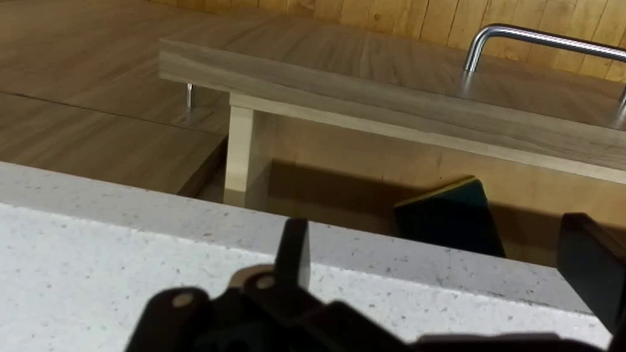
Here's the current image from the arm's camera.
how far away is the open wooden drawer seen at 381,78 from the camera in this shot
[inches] Approximately 9 in.
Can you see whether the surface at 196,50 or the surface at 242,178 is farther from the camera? The surface at 242,178.
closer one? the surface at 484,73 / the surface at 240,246 The surface at 240,246.
